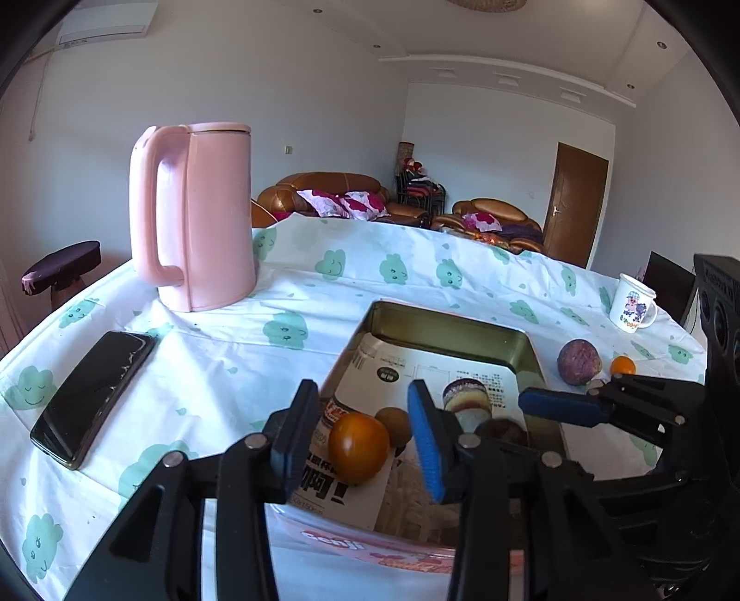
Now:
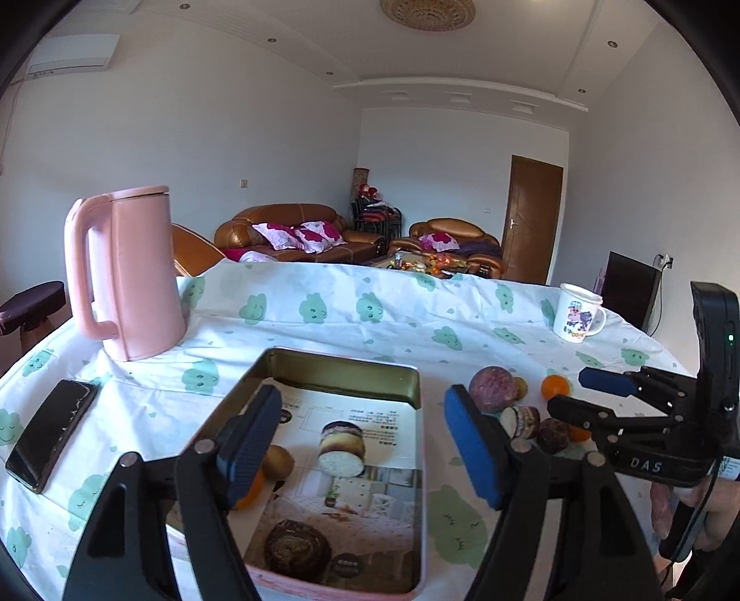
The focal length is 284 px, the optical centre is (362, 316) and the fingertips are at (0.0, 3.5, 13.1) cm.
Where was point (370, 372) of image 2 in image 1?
[474, 334]
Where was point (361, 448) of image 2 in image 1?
[490, 406]
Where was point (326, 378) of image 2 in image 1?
[428, 337]
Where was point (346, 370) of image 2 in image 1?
[450, 329]
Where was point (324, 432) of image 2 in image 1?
[451, 389]
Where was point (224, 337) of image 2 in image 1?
[305, 289]
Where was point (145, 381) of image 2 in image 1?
[217, 333]
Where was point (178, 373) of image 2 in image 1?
[257, 325]
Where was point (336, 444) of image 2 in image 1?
[470, 401]
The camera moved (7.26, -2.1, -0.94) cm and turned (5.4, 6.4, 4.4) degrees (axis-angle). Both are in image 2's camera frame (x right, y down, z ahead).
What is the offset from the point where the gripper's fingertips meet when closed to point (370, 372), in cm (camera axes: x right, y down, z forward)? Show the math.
Same point in image 1: (474, 334)
Lens distortion: too large to triangulate
Depth by eye ≈ 26.1 cm
Right of the camera ≈ 0.8 cm
Down from the camera ≈ 5.3 cm
From the fingertips = (right, down, depth) - fingertips = (0.8, 5.3, 26.1) - (0.0, 3.5, 13.1) = (0.8, 1.8, 13.0) cm
Between the fingers? no
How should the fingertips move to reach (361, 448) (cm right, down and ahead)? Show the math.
Same point in image 1: (490, 406)
Lens distortion: too large to triangulate
Depth by eye ≈ 18.1 cm
Right of the camera ≈ 0.0 cm
Down from the camera ≈ 9.1 cm
From the fingertips = (right, down, depth) - fingertips = (0.0, 9.1, 18.1) - (0.0, 3.5, 13.1) = (0.0, 5.6, 5.0) cm
Between the fingers? no
